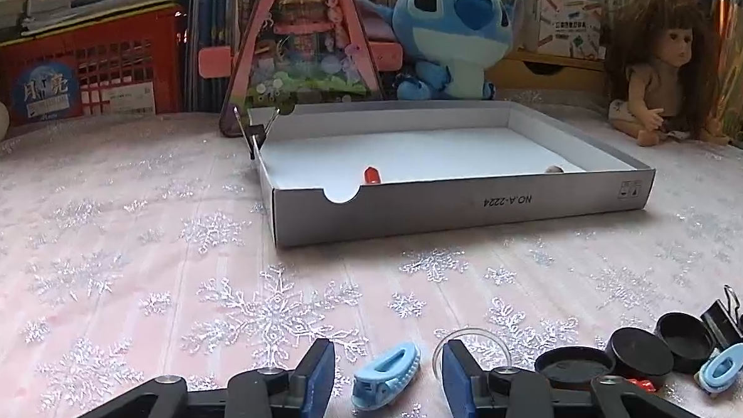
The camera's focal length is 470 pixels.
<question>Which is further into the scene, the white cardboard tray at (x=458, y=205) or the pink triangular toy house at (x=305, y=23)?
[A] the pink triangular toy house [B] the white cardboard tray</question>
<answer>[A] the pink triangular toy house</answer>
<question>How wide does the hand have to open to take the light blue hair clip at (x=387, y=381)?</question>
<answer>17 mm</answer>
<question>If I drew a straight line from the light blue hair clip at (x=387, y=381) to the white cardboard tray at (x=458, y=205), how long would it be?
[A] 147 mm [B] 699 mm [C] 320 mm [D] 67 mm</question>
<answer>[A] 147 mm</answer>
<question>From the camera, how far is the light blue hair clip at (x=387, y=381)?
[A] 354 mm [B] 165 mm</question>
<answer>[B] 165 mm</answer>
